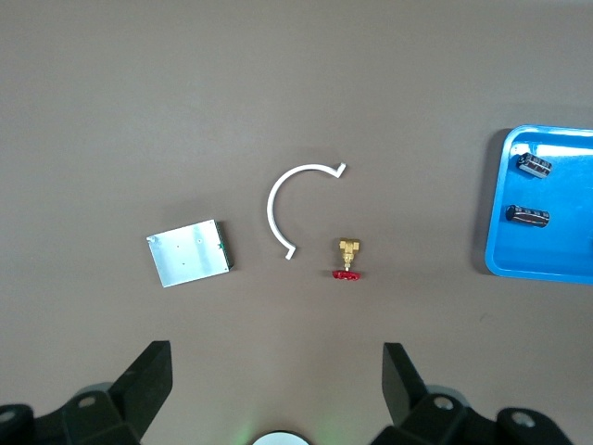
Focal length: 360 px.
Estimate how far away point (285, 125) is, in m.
0.644
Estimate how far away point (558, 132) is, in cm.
59.6
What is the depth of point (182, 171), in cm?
66.4
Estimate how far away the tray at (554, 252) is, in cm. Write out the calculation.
Actual size ≈ 26.0 cm
Edge pixels: (538, 278), (550, 127)
Apparent size = √((550 - 538)² + (278 - 127)²) = 151 px
Depth = focal length × actual size / apparent size = 360 × 26.0 / 151 = 62.0 cm
